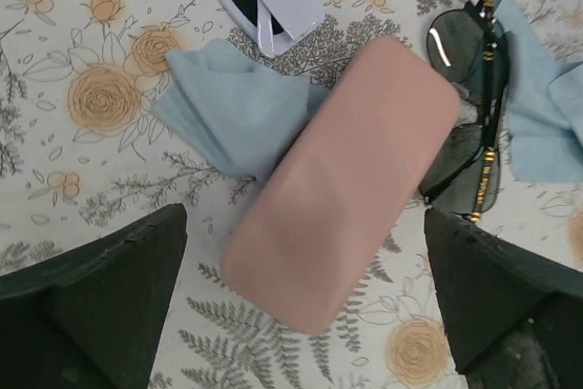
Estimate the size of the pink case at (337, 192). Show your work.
Physical span ≈ 16.1 cm
Endpoints: (263, 308), (423, 61)
Apparent span = √((423 − 263)² + (308 − 61)²) = 294 px
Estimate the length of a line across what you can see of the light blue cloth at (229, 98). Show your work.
Physical span ≈ 6.0 cm
Endpoints: (194, 147), (256, 62)
Apparent span = √((256 − 194)² + (147 − 62)²) = 105 px
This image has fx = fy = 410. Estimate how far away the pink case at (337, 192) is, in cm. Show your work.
Depth = focal length × physical span ÷ apparent span = 410 × 16.1 ÷ 294 = 22.5 cm
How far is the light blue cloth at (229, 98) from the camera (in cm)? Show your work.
Depth = focal length × physical span ÷ apparent span = 410 × 6.0 ÷ 105 = 23.4 cm
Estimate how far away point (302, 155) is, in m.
0.215
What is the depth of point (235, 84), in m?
0.233
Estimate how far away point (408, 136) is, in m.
0.229
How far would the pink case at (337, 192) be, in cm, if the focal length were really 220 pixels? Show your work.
Depth = focal length × physical span ÷ apparent span = 220 × 16.1 ÷ 294 = 12.0 cm
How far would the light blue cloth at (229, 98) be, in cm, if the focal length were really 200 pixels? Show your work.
Depth = focal length × physical span ÷ apparent span = 200 × 6.0 ÷ 105 = 11.4 cm
